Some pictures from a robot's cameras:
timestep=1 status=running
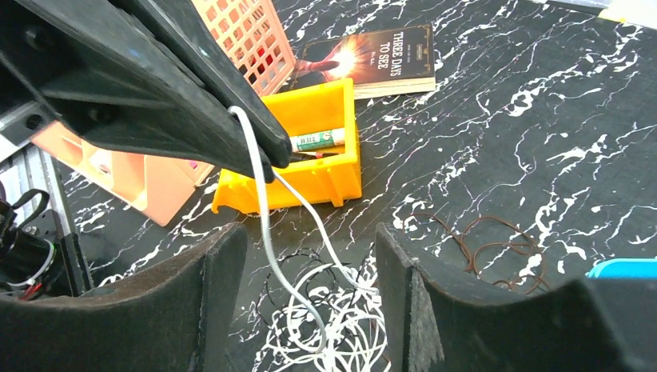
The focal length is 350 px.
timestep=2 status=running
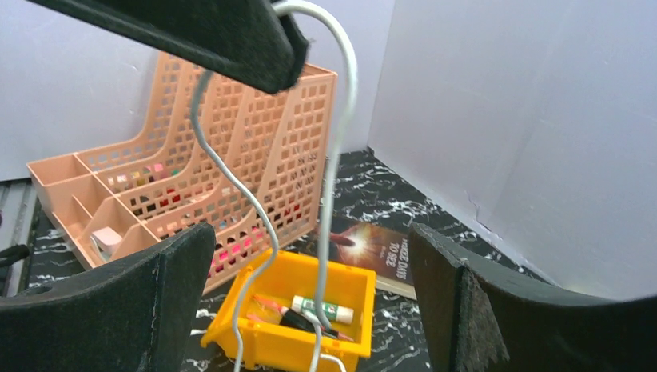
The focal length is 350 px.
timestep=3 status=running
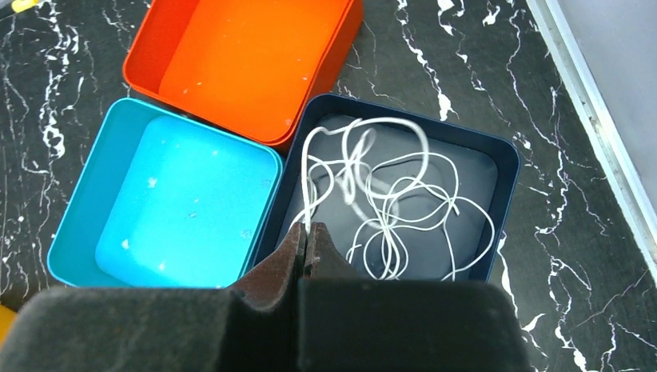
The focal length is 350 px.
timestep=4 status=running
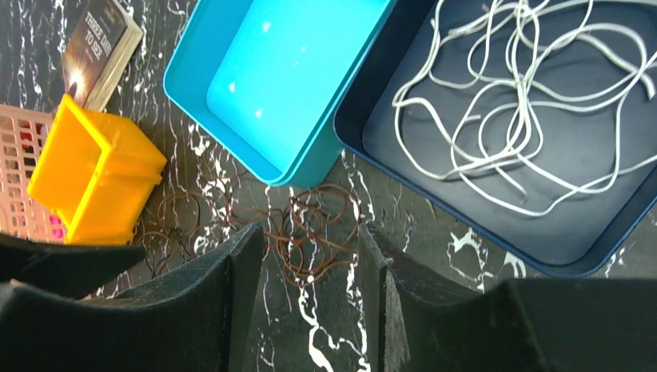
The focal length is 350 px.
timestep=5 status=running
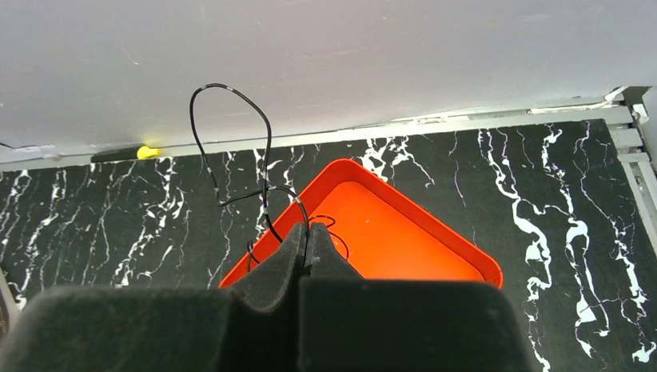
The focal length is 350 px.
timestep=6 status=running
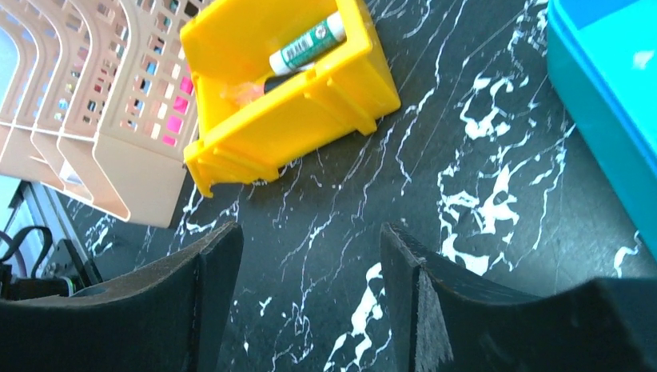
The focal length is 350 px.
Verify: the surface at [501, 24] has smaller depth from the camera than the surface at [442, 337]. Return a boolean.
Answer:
false
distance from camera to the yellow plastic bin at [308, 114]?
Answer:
22 centimeters
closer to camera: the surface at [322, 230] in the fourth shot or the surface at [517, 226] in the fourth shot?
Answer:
the surface at [517, 226] in the fourth shot
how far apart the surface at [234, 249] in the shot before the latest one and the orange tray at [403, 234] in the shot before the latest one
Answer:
18 centimeters
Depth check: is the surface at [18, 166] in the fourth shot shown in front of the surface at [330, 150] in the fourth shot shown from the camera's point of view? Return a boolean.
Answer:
false
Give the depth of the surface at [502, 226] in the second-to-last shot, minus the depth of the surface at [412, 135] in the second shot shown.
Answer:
-48 centimeters
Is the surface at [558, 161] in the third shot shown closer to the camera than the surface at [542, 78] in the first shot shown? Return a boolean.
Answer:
true
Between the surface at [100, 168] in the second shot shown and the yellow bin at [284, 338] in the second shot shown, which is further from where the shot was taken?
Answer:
the surface at [100, 168] in the second shot shown
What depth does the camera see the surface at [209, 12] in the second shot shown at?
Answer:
8 centimeters
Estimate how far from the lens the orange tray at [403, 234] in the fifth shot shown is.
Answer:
35 centimeters
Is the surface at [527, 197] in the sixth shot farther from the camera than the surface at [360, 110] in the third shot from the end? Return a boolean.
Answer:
false
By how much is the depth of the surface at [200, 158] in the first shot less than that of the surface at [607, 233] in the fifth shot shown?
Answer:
21 centimeters
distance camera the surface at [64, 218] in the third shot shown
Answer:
32 centimeters
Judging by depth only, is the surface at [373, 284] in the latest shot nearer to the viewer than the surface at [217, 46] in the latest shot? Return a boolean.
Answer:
true
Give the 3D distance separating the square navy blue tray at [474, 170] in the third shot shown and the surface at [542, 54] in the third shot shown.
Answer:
13 centimeters
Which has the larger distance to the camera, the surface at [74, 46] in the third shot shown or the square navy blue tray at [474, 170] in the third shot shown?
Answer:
the surface at [74, 46] in the third shot shown
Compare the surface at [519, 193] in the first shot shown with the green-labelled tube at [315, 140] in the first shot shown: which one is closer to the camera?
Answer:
the surface at [519, 193] in the first shot shown
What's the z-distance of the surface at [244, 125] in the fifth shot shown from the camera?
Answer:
42 centimeters
